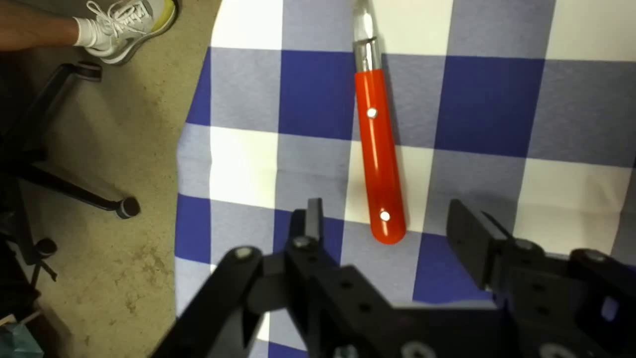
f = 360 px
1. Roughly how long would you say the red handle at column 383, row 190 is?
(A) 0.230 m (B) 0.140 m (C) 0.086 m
(C)
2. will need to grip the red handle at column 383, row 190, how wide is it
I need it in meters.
0.015 m
